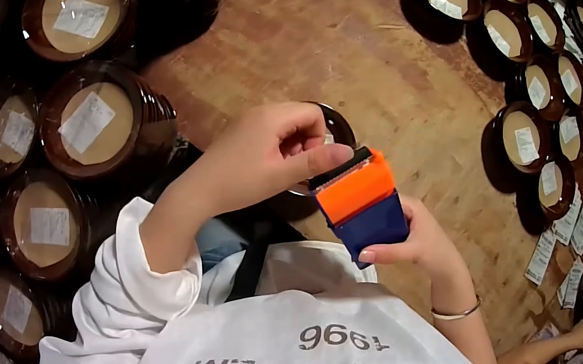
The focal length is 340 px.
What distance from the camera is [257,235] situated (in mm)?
541

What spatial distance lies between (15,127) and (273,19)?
1.544 ft

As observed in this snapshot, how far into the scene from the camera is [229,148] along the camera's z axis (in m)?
0.233

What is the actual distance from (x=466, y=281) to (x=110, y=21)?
51.5 centimetres

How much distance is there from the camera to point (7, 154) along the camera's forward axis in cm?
34.9

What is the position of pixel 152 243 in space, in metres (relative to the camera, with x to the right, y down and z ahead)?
(-0.105, 0.045, 0.235)

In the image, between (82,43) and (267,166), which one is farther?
(82,43)

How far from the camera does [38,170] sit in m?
0.329

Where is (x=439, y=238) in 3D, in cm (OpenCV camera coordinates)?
(14.3, 5.0, 29.7)

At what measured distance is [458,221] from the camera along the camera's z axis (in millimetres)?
612

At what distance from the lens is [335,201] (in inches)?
9.50

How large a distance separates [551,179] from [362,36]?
1.693ft

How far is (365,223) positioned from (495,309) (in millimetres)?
614

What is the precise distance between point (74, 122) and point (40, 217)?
13.8 cm

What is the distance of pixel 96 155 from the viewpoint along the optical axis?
360 millimetres

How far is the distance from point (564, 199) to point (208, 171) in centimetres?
74.3

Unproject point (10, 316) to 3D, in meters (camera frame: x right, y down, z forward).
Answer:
(-0.438, 0.194, 0.353)

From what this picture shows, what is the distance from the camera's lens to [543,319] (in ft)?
2.178

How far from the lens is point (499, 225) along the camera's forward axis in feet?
2.058

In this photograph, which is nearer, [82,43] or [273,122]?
[273,122]
